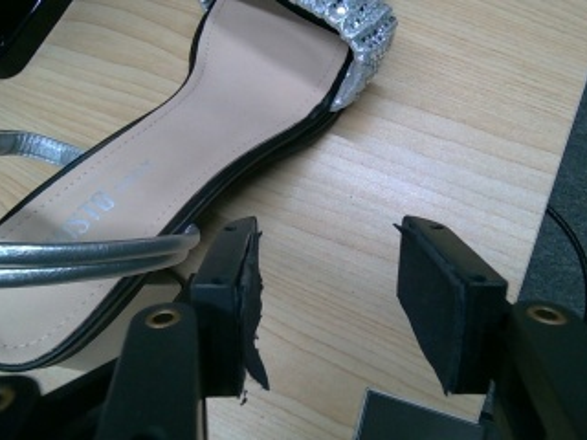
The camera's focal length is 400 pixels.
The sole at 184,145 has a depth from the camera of 15.5 cm.
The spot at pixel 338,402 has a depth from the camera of 15.5 cm.
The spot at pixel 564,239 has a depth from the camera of 76.0 cm.
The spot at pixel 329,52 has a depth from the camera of 18.2 cm.
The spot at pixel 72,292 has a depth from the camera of 12.6 cm.
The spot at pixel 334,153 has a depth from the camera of 18.4 cm.
